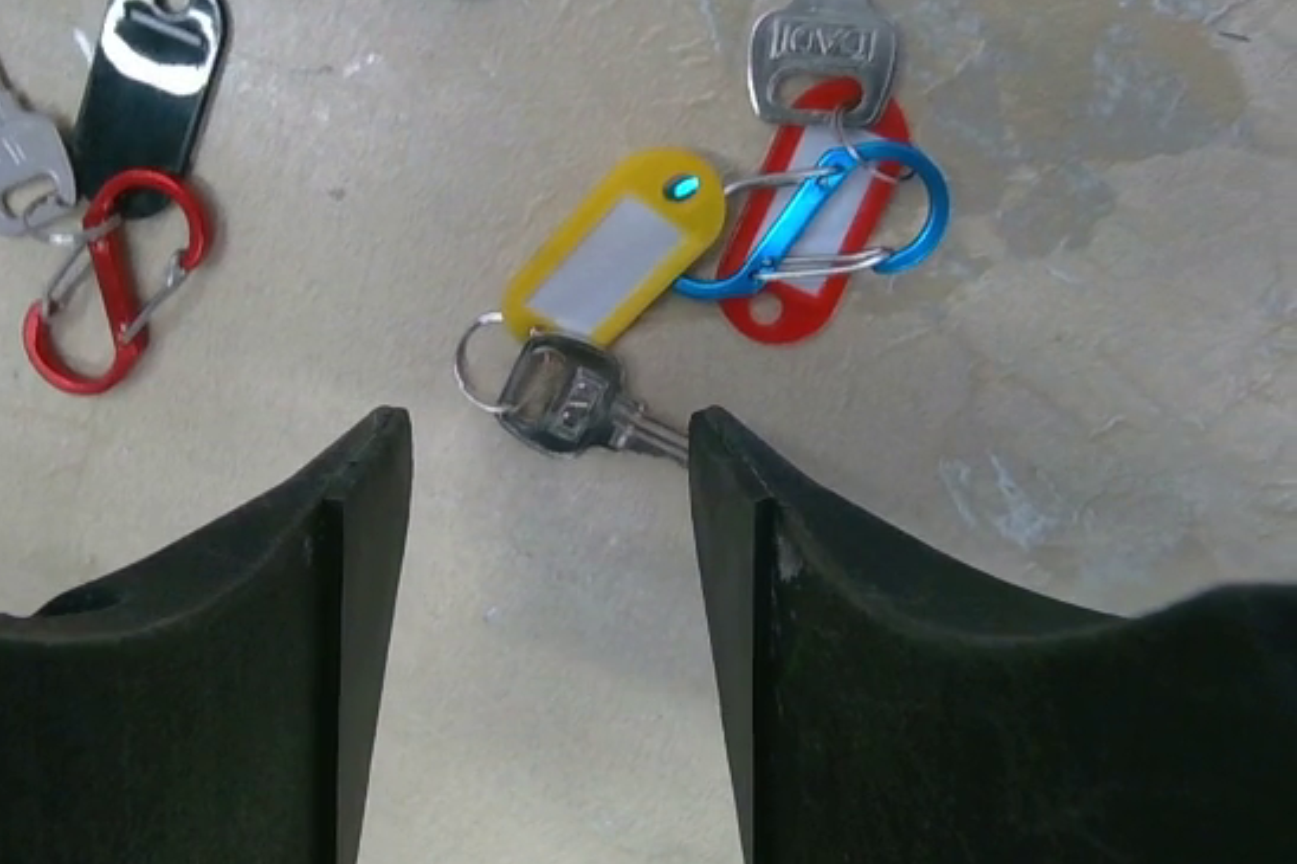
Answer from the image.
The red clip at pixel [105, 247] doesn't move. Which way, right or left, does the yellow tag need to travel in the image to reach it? left
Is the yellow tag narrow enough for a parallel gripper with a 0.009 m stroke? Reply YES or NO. NO
